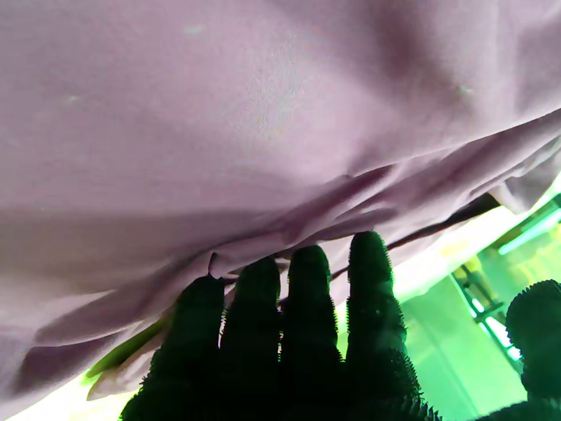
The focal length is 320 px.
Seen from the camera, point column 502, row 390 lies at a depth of 74.3 cm.
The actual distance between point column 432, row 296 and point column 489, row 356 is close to 21.1 cm.
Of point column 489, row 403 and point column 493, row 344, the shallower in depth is point column 489, row 403.
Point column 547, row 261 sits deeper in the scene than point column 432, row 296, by 69.9 cm.
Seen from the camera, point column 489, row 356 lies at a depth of 79.2 cm.
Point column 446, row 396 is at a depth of 68.7 cm.
